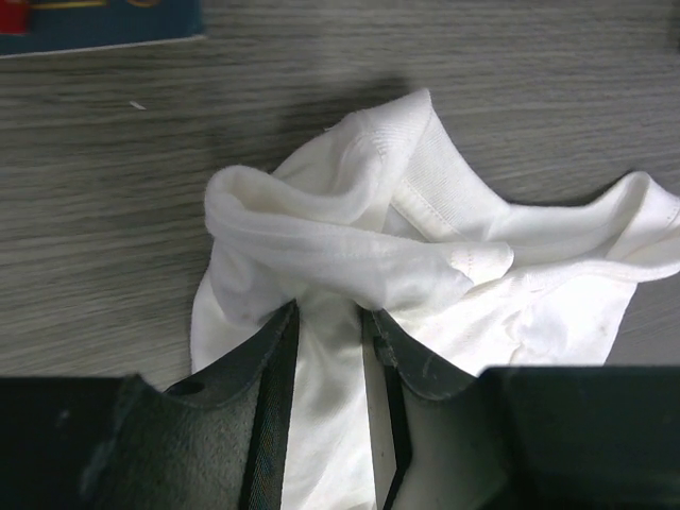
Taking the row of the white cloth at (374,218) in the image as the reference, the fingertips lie below it.
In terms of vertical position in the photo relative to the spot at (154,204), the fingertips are further down.
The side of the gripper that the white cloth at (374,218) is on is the right.
